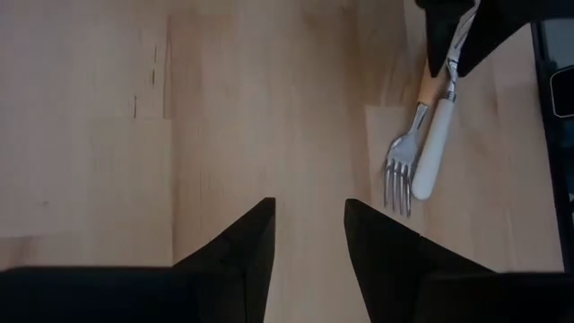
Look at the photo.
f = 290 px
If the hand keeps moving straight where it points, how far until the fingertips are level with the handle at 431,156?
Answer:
11.9 cm
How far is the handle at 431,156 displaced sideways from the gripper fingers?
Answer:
right 10.2 cm
